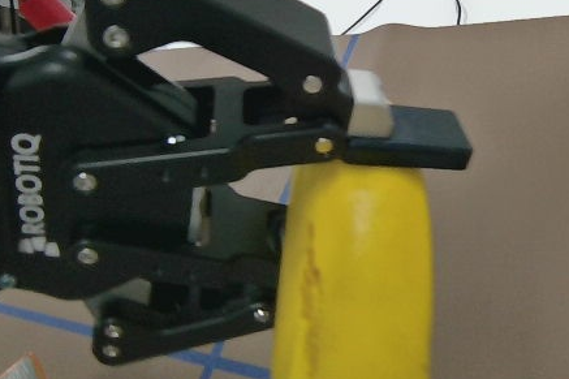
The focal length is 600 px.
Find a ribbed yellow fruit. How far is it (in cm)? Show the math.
Location: (356, 280)
Opposite edges: (278, 288), (431, 294)
Apparent span = √((431 − 278)² + (294 − 288)²) = 153 px
Actual span ≈ 4.0 cm
Depth = focal length × actual span / apparent span = 600 × 4.0 / 153 = 15.7 cm
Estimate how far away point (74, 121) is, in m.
0.155
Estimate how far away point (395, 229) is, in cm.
15.7
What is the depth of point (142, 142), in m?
0.161
